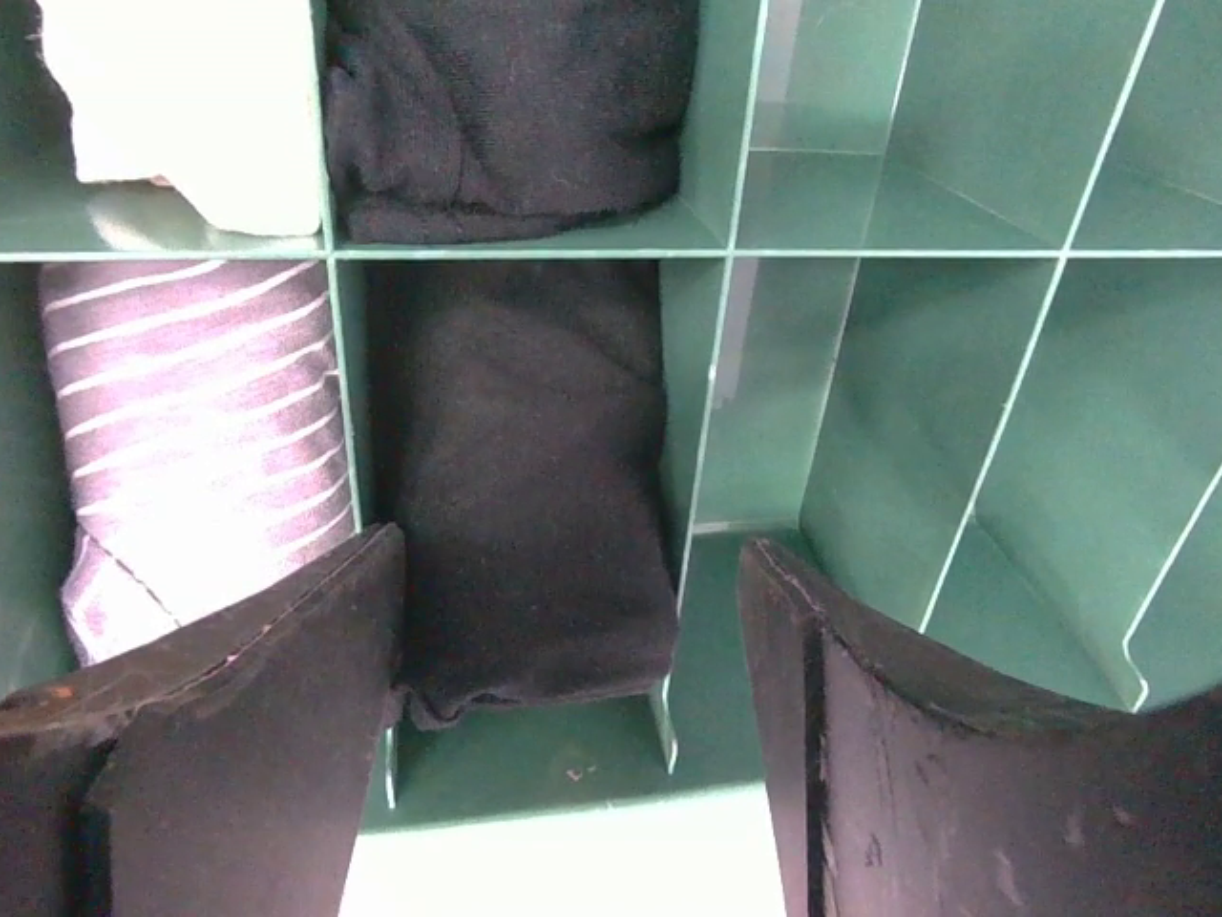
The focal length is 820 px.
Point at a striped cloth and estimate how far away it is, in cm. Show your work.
Position in the image: (189, 342)
Endpoints: (70, 464), (344, 443)
Size in the image = sqrt((344 - 70)^2 + (464 - 443)^2) = 275 px
Physical size ≈ 4.4 cm
Distance from the camera = focal length * physical size / size in the image = 820 * 4.4 / 275 = 13.1 cm
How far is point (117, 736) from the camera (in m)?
0.06
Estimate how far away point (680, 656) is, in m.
0.20
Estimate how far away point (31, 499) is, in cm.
13.5
